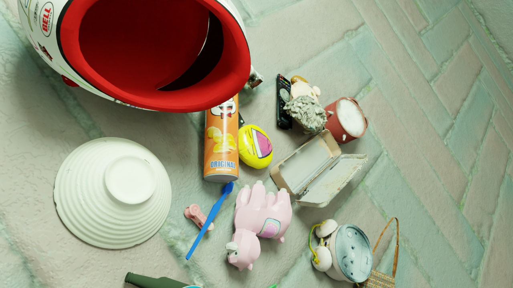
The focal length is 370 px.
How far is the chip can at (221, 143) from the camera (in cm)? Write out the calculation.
Edge pixels: (223, 102), (223, 182)
Physical size parallel to the image plane ≈ 15.0 cm
Size in pixels = 182 − 102 = 80 px
Distance from the camera = focal length × physical size / size in pixels = 370 × 15.0 / 80 = 69.4 cm
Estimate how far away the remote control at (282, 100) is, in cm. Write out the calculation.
Edge pixels: (284, 77), (284, 129)
Physical size parallel to the image plane ≈ 12.3 cm
Size in pixels = 129 − 77 = 52 px
Distance from the camera = focal length × physical size / size in pixels = 370 × 12.3 / 52 = 87.5 cm
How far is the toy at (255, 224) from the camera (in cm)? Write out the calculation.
Edge pixels: (260, 180), (240, 270)
Physical size parallel to the image plane ≈ 16.8 cm
Size in pixels = √((260 − 240)² + (270 − 180)²) = 92 px
Distance from the camera = focal length × physical size / size in pixels = 370 × 16.8 / 92 = 67.6 cm
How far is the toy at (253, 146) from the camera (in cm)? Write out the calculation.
Edge pixels: (255, 125), (255, 168)
Physical size parallel to the image plane ≈ 8.7 cm
Size in pixels = 168 − 125 = 43 px
Distance from the camera = focal length × physical size / size in pixels = 370 × 8.7 / 43 = 74.9 cm
